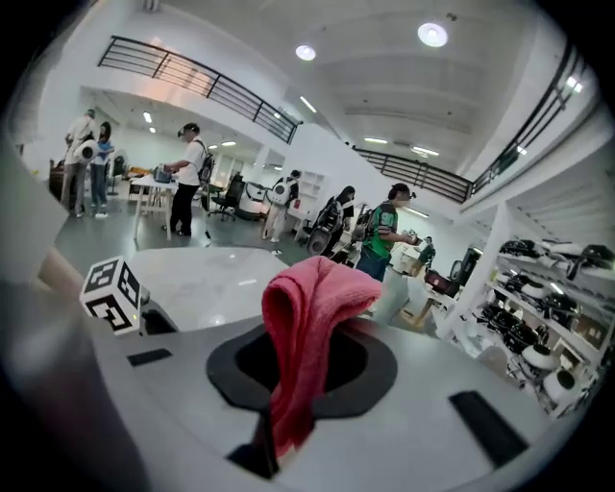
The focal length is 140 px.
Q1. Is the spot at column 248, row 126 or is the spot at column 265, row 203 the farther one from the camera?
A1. the spot at column 265, row 203

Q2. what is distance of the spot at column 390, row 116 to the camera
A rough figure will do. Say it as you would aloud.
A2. three hundred seventy-two centimetres

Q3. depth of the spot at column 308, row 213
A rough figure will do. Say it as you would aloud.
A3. three hundred sixty-one centimetres

